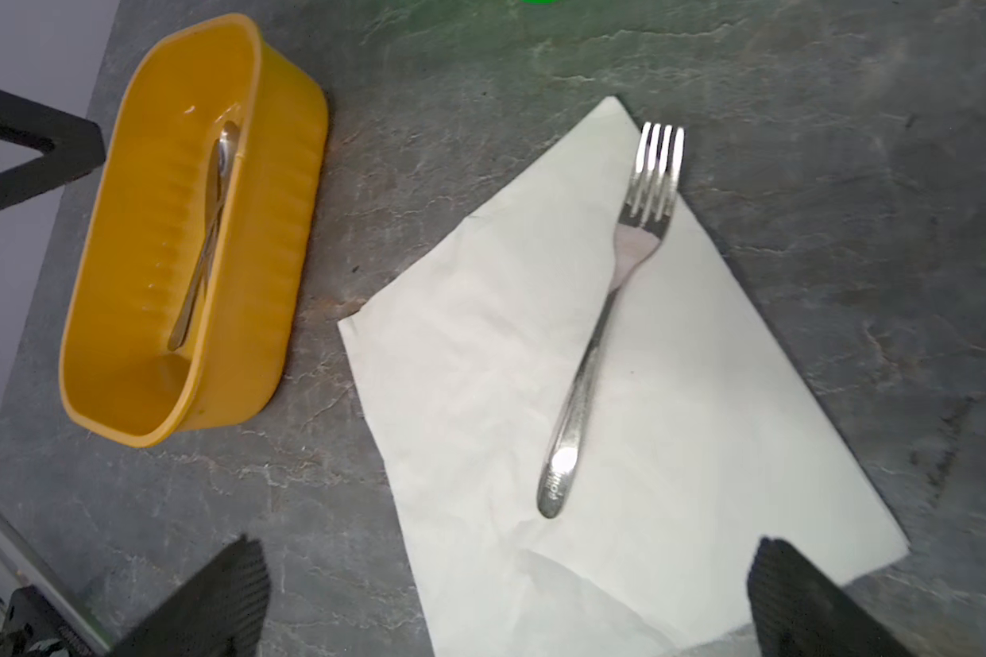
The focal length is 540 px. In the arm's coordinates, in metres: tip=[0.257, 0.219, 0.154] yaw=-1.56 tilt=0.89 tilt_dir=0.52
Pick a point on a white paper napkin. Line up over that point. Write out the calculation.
White paper napkin: pixel (480, 399)
Where the gripper would land: (680, 491)
Gap right in the picture ~ -0.092 m
Gap up in the picture ~ 0.035 m
Picture right, in the arm's axes = (cos(yaw), sin(yaw)) = (cos(-1.56), sin(-1.56)) = (0.011, -1.000)
Picture up, in the arm's axes = (-sin(yaw), cos(yaw)) = (1.000, 0.011)
Move = gap right * picture right + gap up * picture up = -0.092 * (0.011, -1.000) + 0.035 * (1.000, 0.011) = (0.034, 0.092) m
New position = tip + move = (0.257, 0.219) + (0.034, 0.092) = (0.291, 0.311) m
Distance to move = sqrt(0.034**2 + 0.092**2) = 0.098 m
Lined up already (within 0.02 m)? 0.098 >= 0.02, so no
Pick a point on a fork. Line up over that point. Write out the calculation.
Fork: pixel (603, 316)
Where the gripper would land: (680, 491)
Gap right in the picture ~ -0.026 m
Gap up in the picture ~ 0.066 m
Picture right, in the arm's axes = (cos(yaw), sin(yaw)) = (cos(-1.56), sin(-1.56)) = (0.011, -1.000)
Picture up, in the arm's axes = (-sin(yaw), cos(yaw)) = (1.000, 0.011)
Move = gap right * picture right + gap up * picture up = -0.026 * (0.011, -1.000) + 0.066 * (1.000, 0.011) = (0.066, 0.027) m
New position = tip + move = (0.257, 0.219) + (0.066, 0.027) = (0.323, 0.246) m
Distance to move = sqrt(0.066**2 + 0.027**2) = 0.071 m
Lined up already (within 0.02 m)? 0.071 >= 0.02, so no
